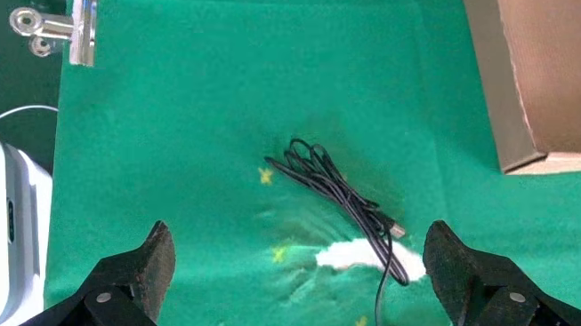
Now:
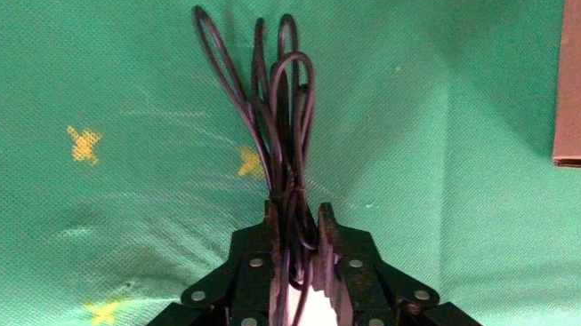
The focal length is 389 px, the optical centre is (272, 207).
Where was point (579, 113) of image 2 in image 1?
[504, 144]
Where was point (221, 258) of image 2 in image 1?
[332, 228]
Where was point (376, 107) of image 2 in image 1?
[400, 152]
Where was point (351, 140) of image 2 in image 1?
[390, 167]
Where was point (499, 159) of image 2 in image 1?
[470, 173]
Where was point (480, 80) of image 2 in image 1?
[450, 136]
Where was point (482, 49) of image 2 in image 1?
[447, 122]
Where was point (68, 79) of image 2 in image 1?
[261, 148]
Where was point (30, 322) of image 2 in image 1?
[244, 259]
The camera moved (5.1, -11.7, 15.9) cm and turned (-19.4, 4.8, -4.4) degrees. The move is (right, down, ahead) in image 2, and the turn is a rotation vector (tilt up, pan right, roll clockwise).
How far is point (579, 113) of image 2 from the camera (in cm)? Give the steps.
In image 1: (504, 144)
Lens distortion: small
Without the rotation = (504, 144) rotated by (19.4, -4.8, 4.4) degrees = (494, 21)
Parallax in y = 21 - 113 = -92 px
Pixels from centre = 21 - 207 = -186 px
Depth = (focal length * move down - pixels from centre * move ahead) / parallax = (389 * (-11.7) - (-186) * 15.9) / (-92) = (-4551.3 - (-2957.4)) / (-92) = -1593.9 / (-92) = 17.3 cm
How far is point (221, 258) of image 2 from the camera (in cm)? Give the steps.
In image 1: (332, 228)
Lens distortion: small
Without the rotation = (332, 228) rotated by (19.4, -4.8, 4.4) degrees = (304, 97)
Parallax in y = 97 - 258 = -161 px
Pixels from centre = 97 - 207 = -110 px
Depth = (focal length * move down - pixels from centre * move ahead) / parallax = (389 * (-11.7) - (-110) * 15.9) / (-161) = (-4551.3 - (-1749)) / (-161) = -2802.3 / (-161) = 17.4 cm
